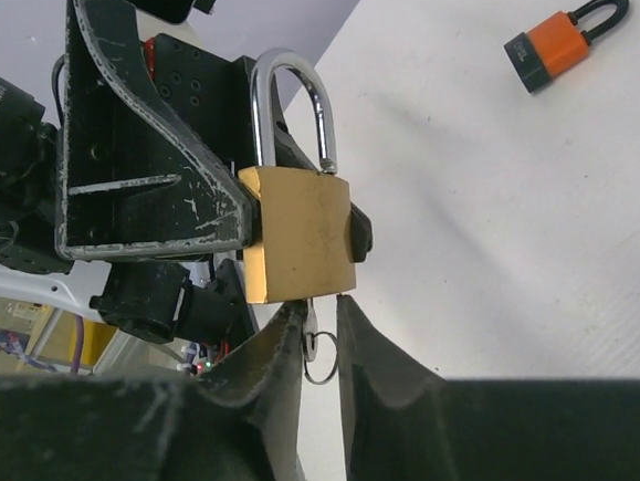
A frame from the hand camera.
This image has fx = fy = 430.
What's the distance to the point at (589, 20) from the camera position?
29 centimetres, roughly.
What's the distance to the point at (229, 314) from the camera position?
49 centimetres, roughly.
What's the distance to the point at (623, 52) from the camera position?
27 centimetres, roughly.
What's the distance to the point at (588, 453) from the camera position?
3 centimetres, roughly.
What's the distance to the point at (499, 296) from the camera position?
27 centimetres, roughly.
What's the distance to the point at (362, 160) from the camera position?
44 centimetres, roughly.
